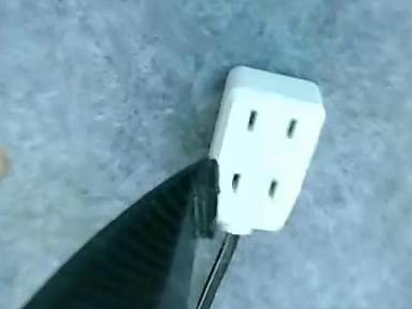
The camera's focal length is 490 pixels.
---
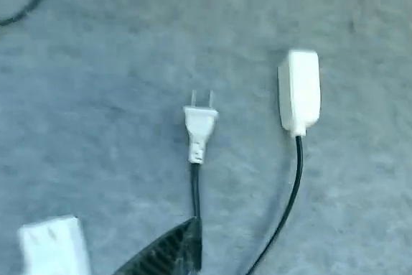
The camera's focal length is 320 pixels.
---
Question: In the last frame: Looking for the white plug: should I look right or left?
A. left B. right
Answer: B. right

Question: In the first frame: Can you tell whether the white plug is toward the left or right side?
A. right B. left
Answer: A. right

